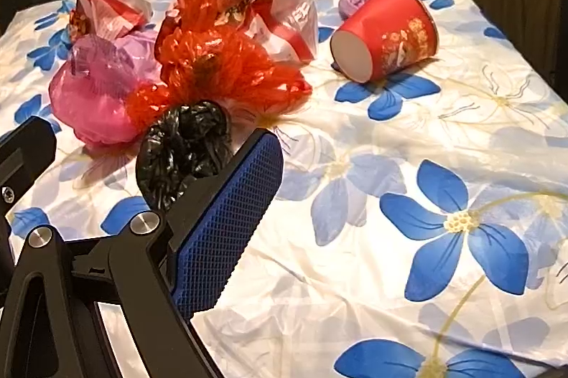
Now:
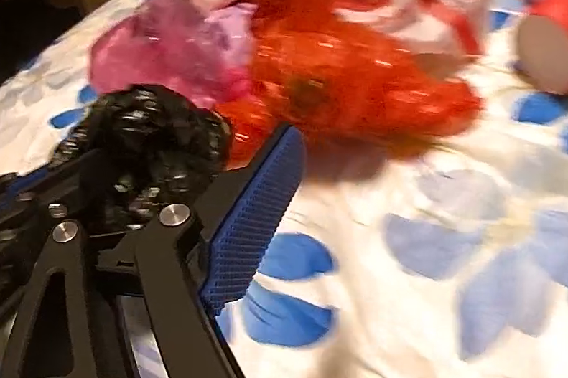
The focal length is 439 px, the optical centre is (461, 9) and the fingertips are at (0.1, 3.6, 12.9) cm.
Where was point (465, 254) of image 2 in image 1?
[313, 185]
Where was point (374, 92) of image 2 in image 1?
[245, 82]
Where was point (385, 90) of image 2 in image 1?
[254, 80]
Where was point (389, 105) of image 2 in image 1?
[256, 91]
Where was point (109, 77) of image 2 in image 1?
[66, 107]
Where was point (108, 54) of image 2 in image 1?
[61, 90]
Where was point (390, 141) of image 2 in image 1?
[257, 121]
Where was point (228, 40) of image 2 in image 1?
[132, 61]
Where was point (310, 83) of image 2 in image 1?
[205, 84]
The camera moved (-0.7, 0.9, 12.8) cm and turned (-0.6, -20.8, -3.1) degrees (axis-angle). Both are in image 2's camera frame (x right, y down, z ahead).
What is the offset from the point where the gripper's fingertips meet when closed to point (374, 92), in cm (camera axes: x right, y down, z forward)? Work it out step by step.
Match in image 1: (245, 82)
Lens distortion: too large to triangulate
Estimated depth ~ 20.2 cm
Right of the camera ~ -4.1 cm
Down from the camera ~ 4.0 cm
Offset = (right, down, depth) - fingertips = (-4.1, 4.0, 20.2) - (0.1, 3.6, 12.9) = (-4.2, 0.4, 7.3) cm
Between the fingers? no
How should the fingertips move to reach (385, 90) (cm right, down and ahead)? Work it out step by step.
Match in image 1: (254, 80)
Lens distortion: too large to triangulate
Estimated depth ~ 20.7 cm
Right of the camera = (x - centre x) * depth / focal length = (385 - 461) * 20.7 / 439 = -3.6 cm
Down from the camera = (y - centre y) * depth / focal length = (90 - 9) * 20.7 / 439 = 3.8 cm
Offset = (right, down, depth) - fingertips = (-3.6, 3.8, 20.7) - (0.1, 3.6, 12.9) = (-3.7, 0.2, 7.8) cm
Between the fingers? no
